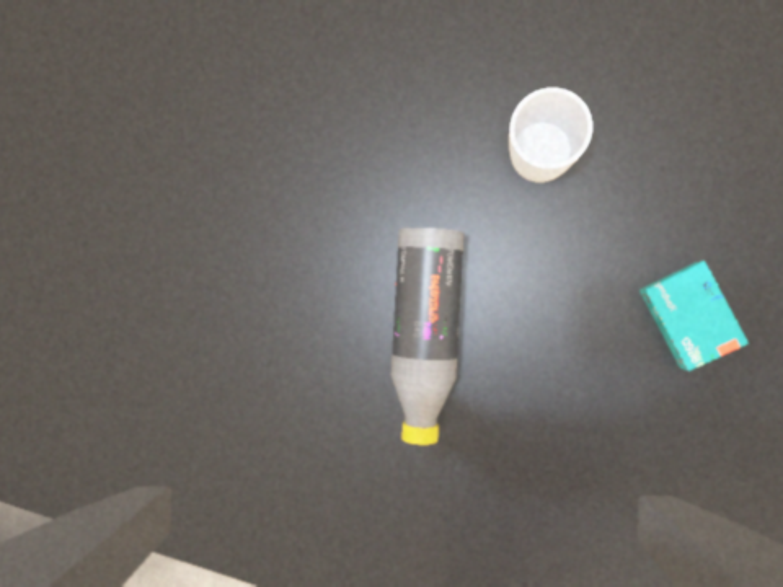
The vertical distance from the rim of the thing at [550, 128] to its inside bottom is 0.072 metres.
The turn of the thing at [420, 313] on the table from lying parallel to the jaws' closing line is 88 degrees.
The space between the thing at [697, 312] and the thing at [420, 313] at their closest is 0.150 metres.
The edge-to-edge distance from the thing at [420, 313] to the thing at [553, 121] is 0.069 metres.
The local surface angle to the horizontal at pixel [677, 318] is 0 degrees.
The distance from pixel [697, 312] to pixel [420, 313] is 0.224 metres.
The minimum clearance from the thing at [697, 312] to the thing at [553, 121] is 0.118 metres.
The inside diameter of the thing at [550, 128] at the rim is 0.054 metres.
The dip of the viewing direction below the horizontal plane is 81 degrees.
